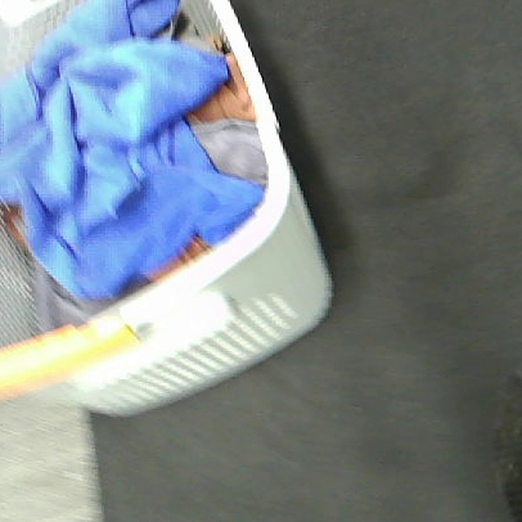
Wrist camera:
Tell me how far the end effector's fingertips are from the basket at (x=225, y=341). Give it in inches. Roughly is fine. It measures 13 inches.
